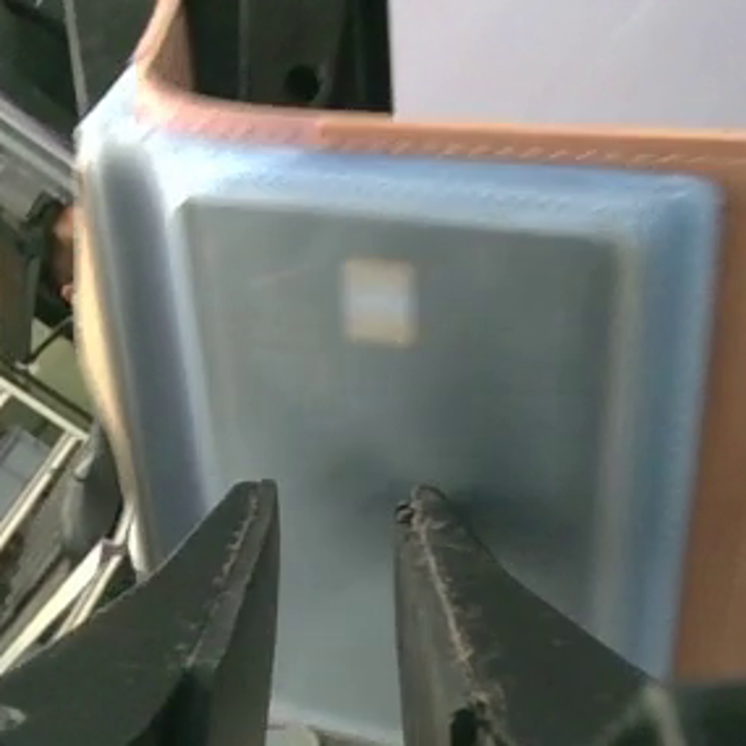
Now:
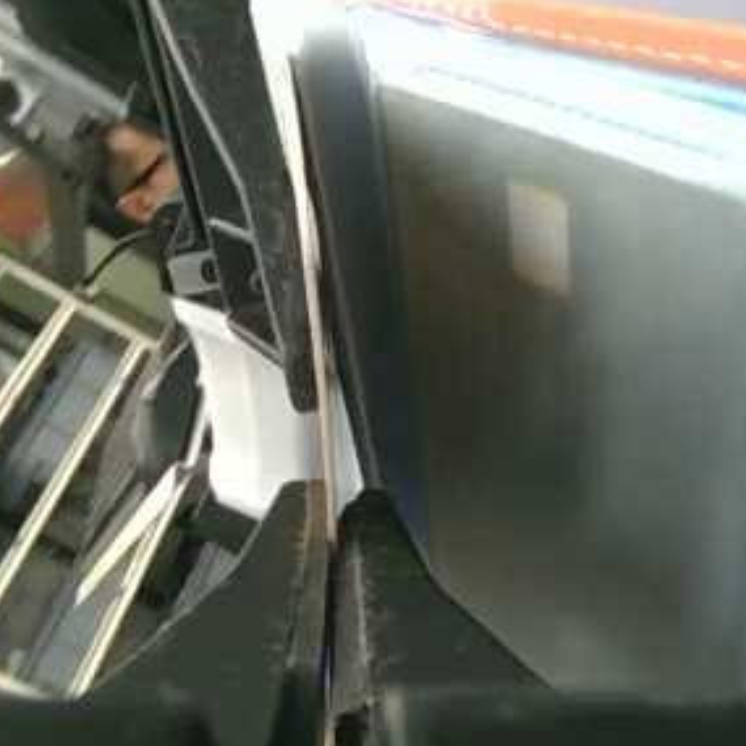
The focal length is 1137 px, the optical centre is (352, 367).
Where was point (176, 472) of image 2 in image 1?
[103, 548]
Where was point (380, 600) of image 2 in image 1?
on the gripper
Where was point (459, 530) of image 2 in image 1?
moved
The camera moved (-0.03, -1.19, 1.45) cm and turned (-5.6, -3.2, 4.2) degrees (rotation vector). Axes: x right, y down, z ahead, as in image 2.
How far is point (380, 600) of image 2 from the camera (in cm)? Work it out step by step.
Same point in image 1: it moves with the camera, so can't triangulate
Depth ≈ 9.9 cm
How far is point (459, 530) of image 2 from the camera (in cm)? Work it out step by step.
Same point in image 1: it moved, so can't triangulate
Depth ≈ 14.9 cm
